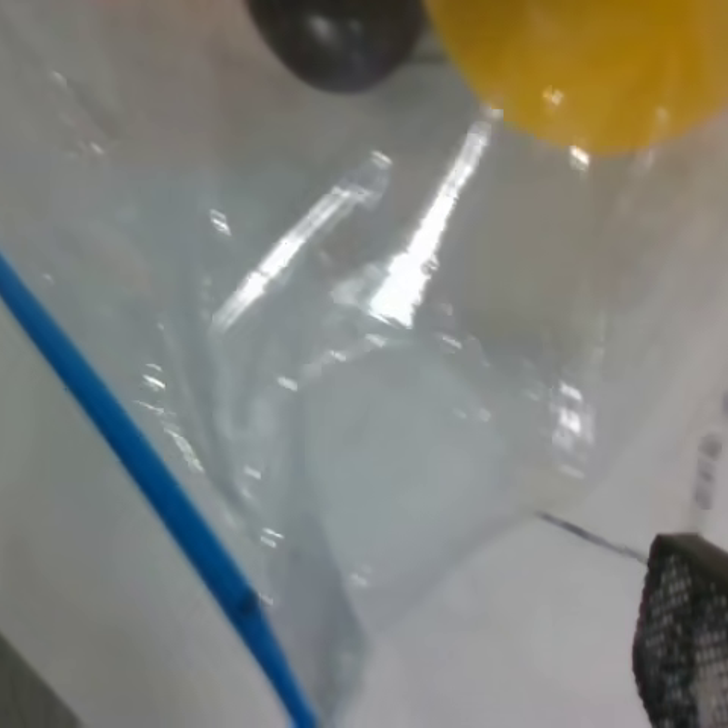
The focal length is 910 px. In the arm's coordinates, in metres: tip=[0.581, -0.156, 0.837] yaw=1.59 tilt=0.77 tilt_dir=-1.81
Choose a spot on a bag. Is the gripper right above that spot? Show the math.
Bag: pixel (382, 395)
Spot straight below the gripper: (659, 414)
Gap right in the image ≈ -0.075 m
Gap up in the image ≈ -0.008 m (as if seen from straight overhead; perspective puts the point's pixel above the landing spot)
Image right, in the arm's axes = (cos(yaw), sin(yaw)) = (cos(1.59), sin(1.59)) = (-0.019, 1.000)
Image up, in the arm's axes = (-sin(yaw), cos(yaw)) = (-1.000, -0.019)
Move = gap right × image right + gap up × image up = -0.075 × (-0.019, 1.000) + (-0.008) × (-1.000, -0.019) = (0.009, -0.075) m
New position = tip + move = (0.581, -0.156) + (0.009, -0.075) = (0.590, -0.231) m
Length of the move = √(0.009² + (-0.075)²) = 0.076 m
Lined up (within 0.02 m)? 0.076 ≥ 0.02, so no
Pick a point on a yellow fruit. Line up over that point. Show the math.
Yellow fruit: pixel (593, 62)
Spot straight below the gripper: (659, 414)
Gap right in the image ≈ -0.018 m
Gap up in the image ≈ 0.078 m
Image right, in the arm's axes = (cos(yaw), sin(yaw)) = (cos(1.59), sin(1.59)) = (-0.019, 1.000)
Image up, in the arm's axes = (-sin(yaw), cos(yaw)) = (-1.000, -0.019)
Move = gap right × image right + gap up × image up = -0.018 × (-0.019, 1.000) + 0.078 × (-1.000, -0.019) = (-0.078, -0.019) m
New position = tip + move = (0.581, -0.156) + (-0.078, -0.019) = (0.503, -0.175) m
Length of the move = √((-0.078)² + (-0.019)²) = 0.080 m
Lined up before moving (within 0.02 m)? 0.080 ≥ 0.02, so no
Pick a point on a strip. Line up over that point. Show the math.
Strip: pixel (78, 378)
Spot straight below the gripper: (659, 414)
Gap right in the image ≈ -0.226 m
Gap up in the image ≈ -0.026 m (as if seen from straight overhead; perspective puts the point's pixel above the landing spot)
Image right, in the arm's axes = (cos(yaw), sin(yaw)) = (cos(1.59), sin(1.59)) = (-0.019, 1.000)
Image up, in the arm's axes = (-sin(yaw), cos(yaw)) = (-1.000, -0.019)
Move = gap right × image right + gap up × image up = -0.226 × (-0.019, 1.000) + (-0.026) × (-1.000, -0.019) = (0.030, -0.226) m
New position = tip + move = (0.581, -0.156) + (0.030, -0.226) = (0.611, -0.382) m
Length of the move = √(0.030² + (-0.226)²) = 0.228 m
Lined up before moving (within 0.02 m)? 0.228 ≥ 0.02, so no
